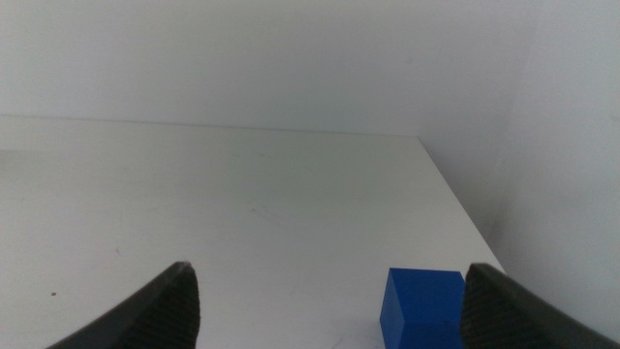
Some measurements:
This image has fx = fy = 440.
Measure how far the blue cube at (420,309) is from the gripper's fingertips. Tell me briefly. Around 16.8 cm, I'd say.
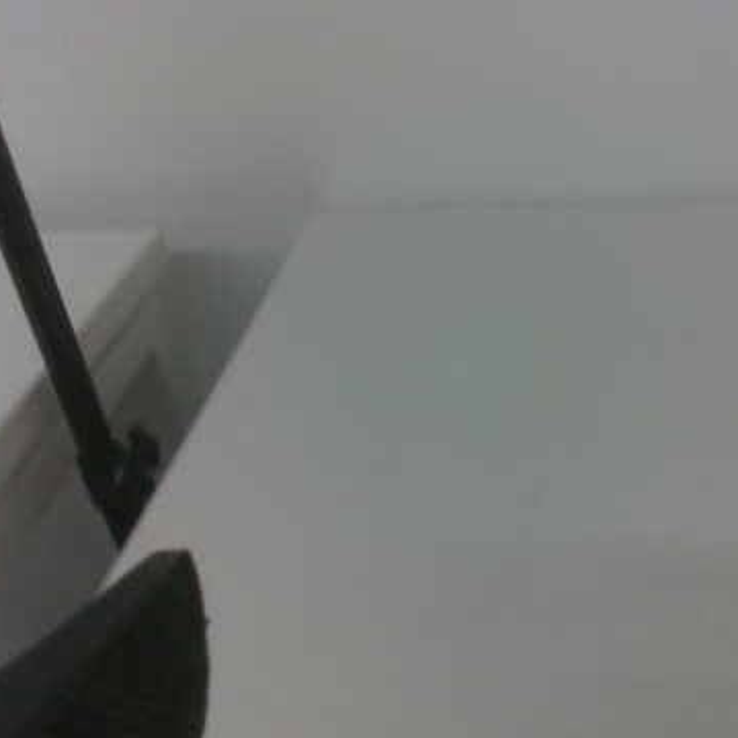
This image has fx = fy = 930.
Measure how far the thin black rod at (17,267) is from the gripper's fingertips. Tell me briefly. Around 41.5 cm, I'd say.
